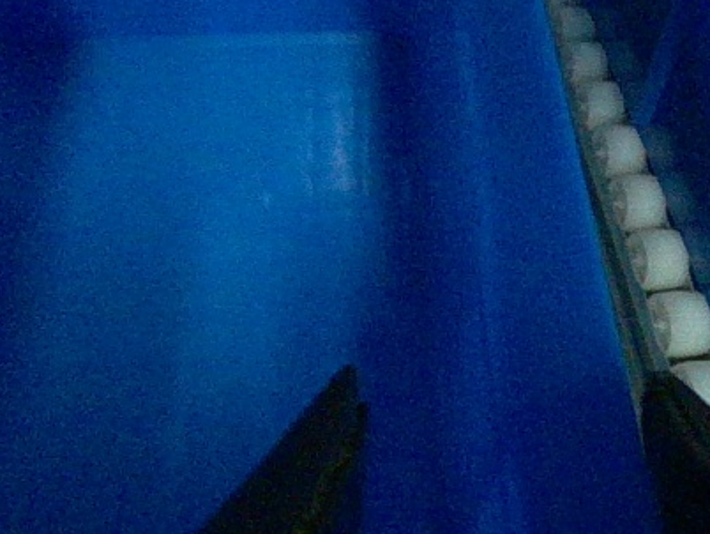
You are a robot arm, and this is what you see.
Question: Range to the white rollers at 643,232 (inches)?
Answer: 12.9 in

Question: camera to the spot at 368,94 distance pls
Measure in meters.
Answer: 0.341 m

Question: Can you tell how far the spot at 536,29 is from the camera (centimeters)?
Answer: 12.6 cm

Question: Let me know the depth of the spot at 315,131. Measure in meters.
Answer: 0.323 m

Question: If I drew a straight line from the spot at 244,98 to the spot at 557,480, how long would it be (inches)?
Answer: 10.9 in

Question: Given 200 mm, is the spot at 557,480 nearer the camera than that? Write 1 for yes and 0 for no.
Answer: 1

